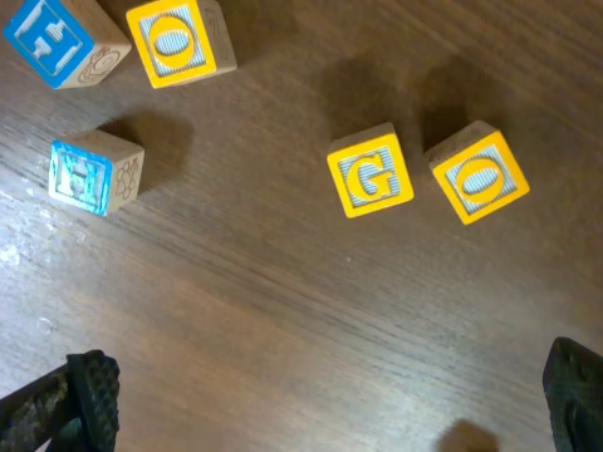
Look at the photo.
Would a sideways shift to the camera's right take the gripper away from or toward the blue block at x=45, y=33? Away from
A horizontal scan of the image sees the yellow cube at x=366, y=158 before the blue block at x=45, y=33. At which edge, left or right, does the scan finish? Left
